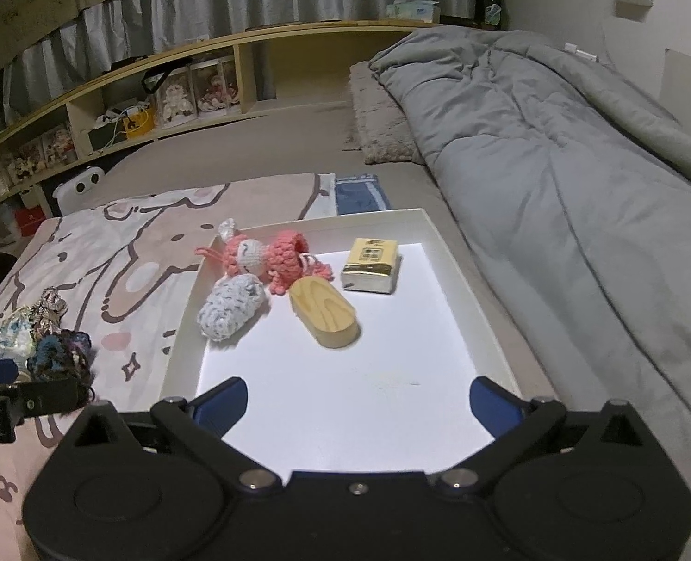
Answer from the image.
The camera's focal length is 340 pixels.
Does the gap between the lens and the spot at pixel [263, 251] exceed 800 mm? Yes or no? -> no
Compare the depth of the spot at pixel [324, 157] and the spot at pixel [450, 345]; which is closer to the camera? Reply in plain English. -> Between the spot at pixel [324, 157] and the spot at pixel [450, 345], the one closer to the camera is the spot at pixel [450, 345].
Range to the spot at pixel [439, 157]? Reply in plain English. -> The distance from the camera to the spot at pixel [439, 157] is 553 mm.
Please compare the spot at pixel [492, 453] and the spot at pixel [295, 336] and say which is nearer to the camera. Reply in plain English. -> Checking the spot at pixel [492, 453] against the spot at pixel [295, 336], the one with less depth is the spot at pixel [492, 453].
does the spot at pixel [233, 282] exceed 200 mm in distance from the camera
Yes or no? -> yes
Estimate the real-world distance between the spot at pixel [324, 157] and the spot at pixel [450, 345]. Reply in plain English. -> Taking depth into account, the spot at pixel [324, 157] and the spot at pixel [450, 345] are 572 mm apart.
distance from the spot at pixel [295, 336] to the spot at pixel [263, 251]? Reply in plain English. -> distance from the spot at pixel [295, 336] to the spot at pixel [263, 251] is roughly 109 mm
